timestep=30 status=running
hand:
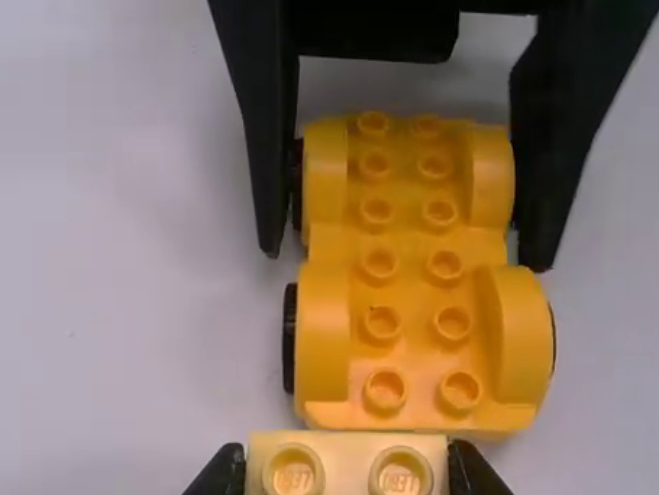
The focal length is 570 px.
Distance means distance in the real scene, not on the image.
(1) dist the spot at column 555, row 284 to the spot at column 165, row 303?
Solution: 0.111 m.
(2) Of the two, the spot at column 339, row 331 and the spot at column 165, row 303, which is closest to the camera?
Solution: The spot at column 339, row 331.
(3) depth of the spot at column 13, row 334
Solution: 0.146 m.
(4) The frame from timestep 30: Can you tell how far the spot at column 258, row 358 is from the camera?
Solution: 0.146 m.
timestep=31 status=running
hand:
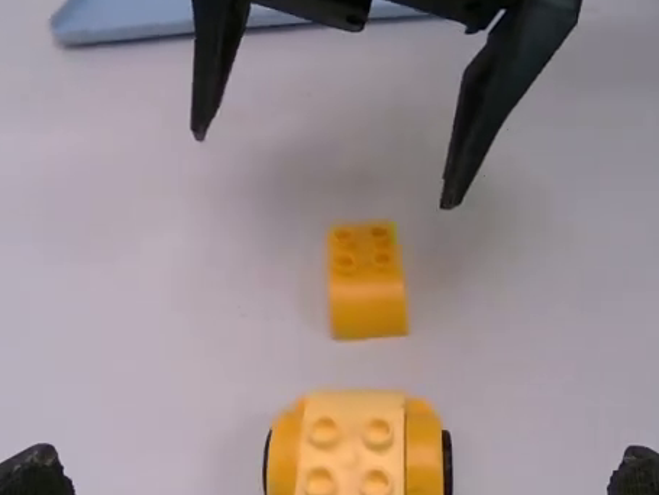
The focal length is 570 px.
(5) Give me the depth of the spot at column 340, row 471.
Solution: 0.162 m.
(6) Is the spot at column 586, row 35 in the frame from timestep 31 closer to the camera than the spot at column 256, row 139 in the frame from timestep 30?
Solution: No.
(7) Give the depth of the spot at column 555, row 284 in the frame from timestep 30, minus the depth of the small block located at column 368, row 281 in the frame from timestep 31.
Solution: -0.071 m.
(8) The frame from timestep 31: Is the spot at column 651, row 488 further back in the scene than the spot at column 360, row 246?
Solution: No.
